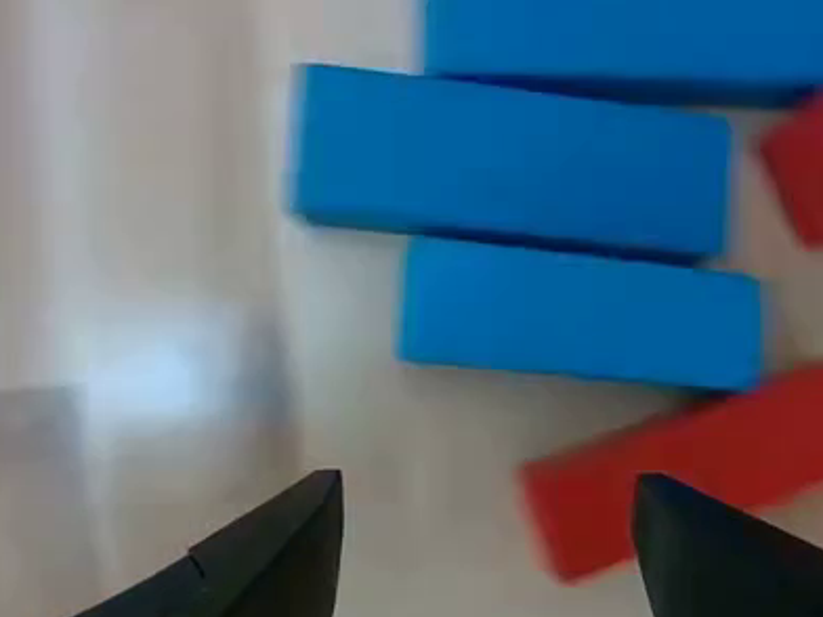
(1) Moving from the red block near (775, 439) to the long blue block near (511, 307), does the horizontal pixel coordinate increase?
Solution: No.
(2) If you're looking at the long blue block near (511, 307) in the image and want to look at the red block near (775, 439) next, which way do you shift your gaze, right or left?
Solution: Right.
